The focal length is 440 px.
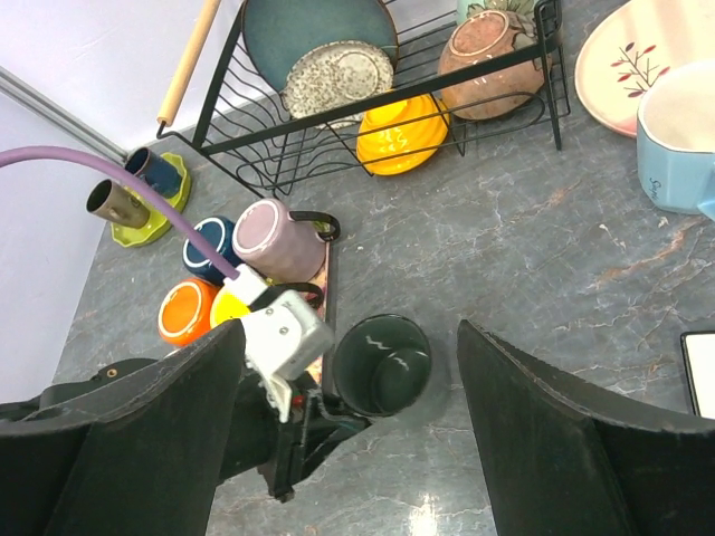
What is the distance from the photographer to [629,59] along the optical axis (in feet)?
1.520

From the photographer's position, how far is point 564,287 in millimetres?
411

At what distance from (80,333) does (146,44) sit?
20.42 inches

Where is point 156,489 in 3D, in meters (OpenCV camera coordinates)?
(-0.038, 0.043, 0.083)

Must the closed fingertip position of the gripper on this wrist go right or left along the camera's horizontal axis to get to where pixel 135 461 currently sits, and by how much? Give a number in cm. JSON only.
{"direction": "left", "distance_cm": 3.6}

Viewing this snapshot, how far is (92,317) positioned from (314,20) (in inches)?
24.58

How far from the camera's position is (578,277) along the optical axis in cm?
40.9

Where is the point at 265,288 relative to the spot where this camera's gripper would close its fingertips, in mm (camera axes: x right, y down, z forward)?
(-56, -8, 129)

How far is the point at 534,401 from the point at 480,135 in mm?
489

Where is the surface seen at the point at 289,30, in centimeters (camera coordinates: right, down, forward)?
(-8.8, -32.1, 58.3)

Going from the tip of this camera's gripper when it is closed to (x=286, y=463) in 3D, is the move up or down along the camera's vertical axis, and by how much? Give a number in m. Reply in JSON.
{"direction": "down", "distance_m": 0.114}

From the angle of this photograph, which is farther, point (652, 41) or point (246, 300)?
point (652, 41)

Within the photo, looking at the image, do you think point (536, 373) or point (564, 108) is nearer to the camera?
point (536, 373)

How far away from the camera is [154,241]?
77.4cm

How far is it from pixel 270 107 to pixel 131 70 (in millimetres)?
277

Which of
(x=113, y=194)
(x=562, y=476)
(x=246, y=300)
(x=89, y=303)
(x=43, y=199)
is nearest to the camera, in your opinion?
(x=562, y=476)

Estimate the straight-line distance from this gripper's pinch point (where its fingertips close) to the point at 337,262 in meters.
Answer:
0.407

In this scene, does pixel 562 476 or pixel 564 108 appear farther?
pixel 564 108

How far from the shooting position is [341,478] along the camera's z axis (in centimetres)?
44.1

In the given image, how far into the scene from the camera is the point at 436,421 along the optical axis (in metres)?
0.419

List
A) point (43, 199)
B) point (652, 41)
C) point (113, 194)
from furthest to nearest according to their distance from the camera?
1. point (43, 199)
2. point (113, 194)
3. point (652, 41)

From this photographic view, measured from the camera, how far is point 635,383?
35.4 cm

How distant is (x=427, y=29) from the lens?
639mm

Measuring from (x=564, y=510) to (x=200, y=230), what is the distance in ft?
1.818

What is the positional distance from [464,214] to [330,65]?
293 mm

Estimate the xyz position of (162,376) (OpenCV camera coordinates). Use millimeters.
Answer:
(-42, 23, 94)

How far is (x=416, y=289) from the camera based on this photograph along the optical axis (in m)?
0.486
